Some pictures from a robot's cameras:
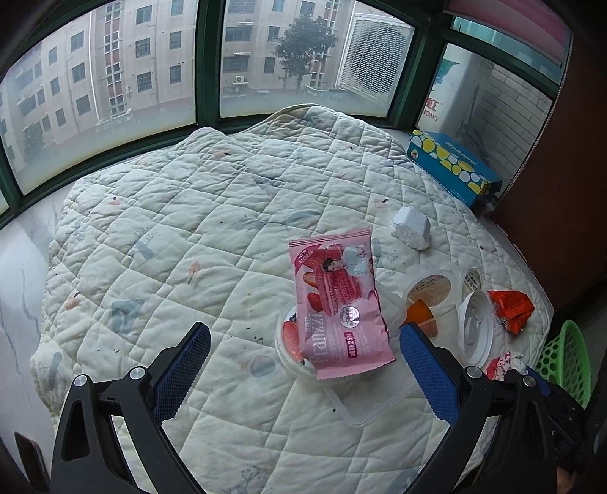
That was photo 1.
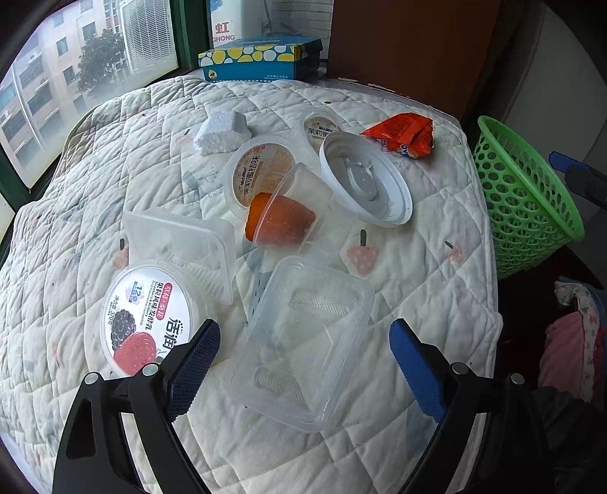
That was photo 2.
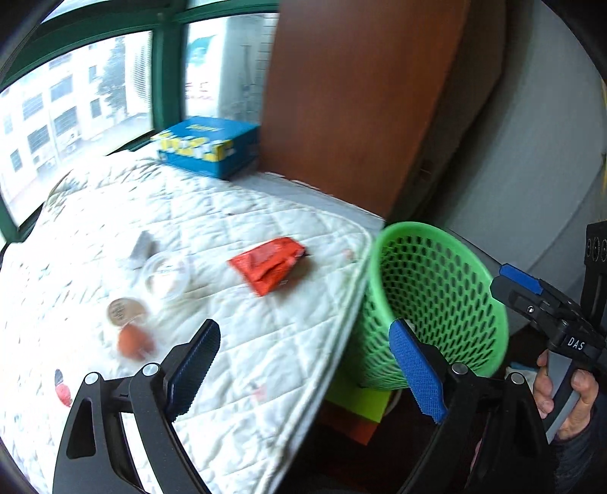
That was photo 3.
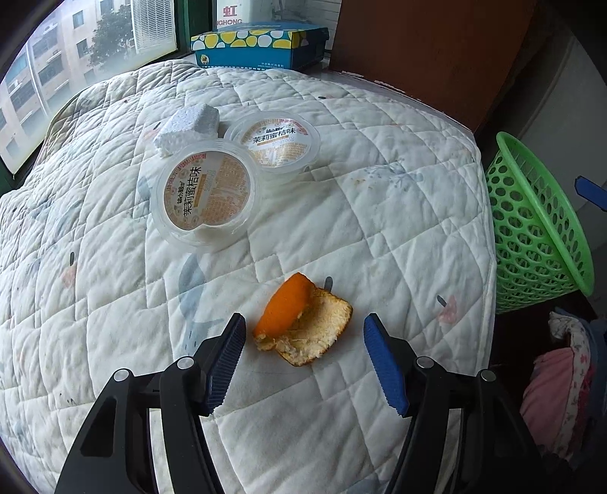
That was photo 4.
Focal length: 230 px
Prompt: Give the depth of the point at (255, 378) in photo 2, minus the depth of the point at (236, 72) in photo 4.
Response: -15.9 centimetres

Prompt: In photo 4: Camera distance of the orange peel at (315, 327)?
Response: 11.5 centimetres

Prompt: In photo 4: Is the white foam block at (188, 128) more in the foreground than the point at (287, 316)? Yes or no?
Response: no

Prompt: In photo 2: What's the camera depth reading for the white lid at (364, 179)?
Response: 18.9 centimetres

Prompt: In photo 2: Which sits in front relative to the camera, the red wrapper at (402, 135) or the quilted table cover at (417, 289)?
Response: the quilted table cover

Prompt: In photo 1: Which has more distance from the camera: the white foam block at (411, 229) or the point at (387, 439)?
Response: the white foam block at (411, 229)

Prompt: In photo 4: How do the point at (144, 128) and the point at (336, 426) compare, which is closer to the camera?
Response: the point at (336, 426)

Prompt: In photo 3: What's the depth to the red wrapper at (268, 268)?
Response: 28.7 centimetres

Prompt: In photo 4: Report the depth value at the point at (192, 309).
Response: 12.7 centimetres

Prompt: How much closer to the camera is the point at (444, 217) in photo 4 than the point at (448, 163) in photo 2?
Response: 6.2 centimetres

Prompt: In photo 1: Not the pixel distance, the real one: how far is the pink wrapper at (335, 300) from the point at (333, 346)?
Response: 4.1 centimetres

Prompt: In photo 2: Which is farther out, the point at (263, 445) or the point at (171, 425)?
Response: the point at (263, 445)

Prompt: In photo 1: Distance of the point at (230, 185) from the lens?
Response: 33.7 centimetres

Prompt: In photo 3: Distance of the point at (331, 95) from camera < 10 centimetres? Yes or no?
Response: no

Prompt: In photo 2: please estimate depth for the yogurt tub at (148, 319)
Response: 12.1 centimetres

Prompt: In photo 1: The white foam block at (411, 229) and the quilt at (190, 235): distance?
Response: 29.2 centimetres

